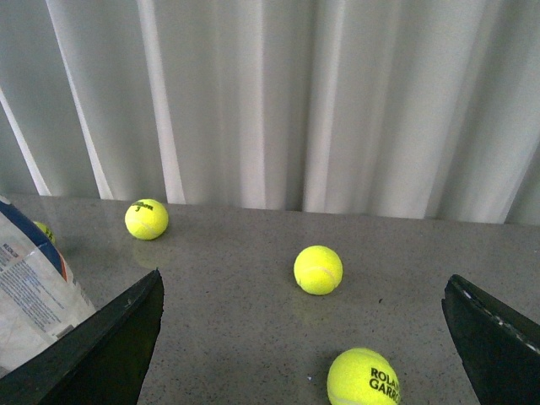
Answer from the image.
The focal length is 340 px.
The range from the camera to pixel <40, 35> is 0.551 meters.
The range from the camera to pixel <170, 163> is 0.636 meters.
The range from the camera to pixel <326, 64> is 0.531 meters.
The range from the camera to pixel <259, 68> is 0.528 meters.
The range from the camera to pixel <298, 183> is 0.677 meters.
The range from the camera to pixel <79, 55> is 0.545 meters.
